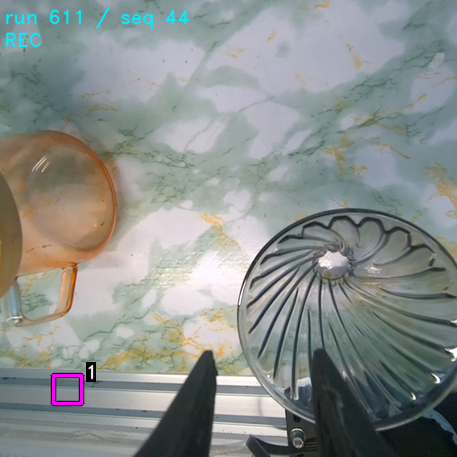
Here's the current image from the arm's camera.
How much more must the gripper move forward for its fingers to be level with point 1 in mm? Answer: 108 millimetres ahead.
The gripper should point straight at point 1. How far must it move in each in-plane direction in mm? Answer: The move is 201 millimetres to the left and 188 millimetres down.
